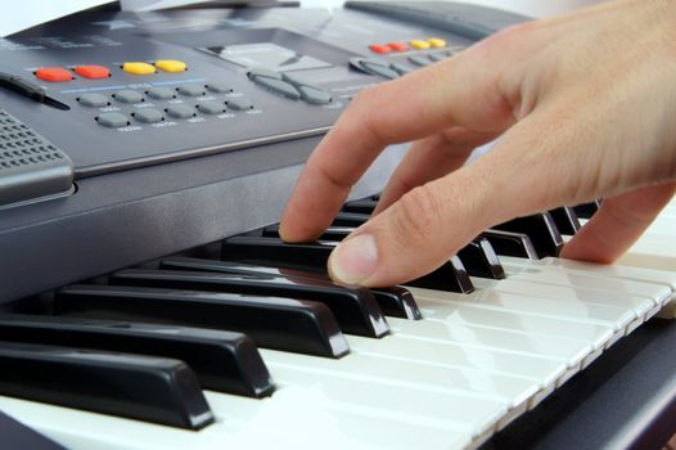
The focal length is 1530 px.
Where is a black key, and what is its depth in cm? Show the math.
Position in the image: (215, 315)
Endpoints: (58, 295), (341, 333)
Size in pixels = √((341 − 58)² + (333 − 295)²) = 286 px
Real size ≈ 7.0 cm
Depth = focal length × real size ÷ size in pixels = 1530 × 7.0 ÷ 286 = 37.4 cm
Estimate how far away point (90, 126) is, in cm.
43.9
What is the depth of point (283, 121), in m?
0.497
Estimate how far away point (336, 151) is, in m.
0.456
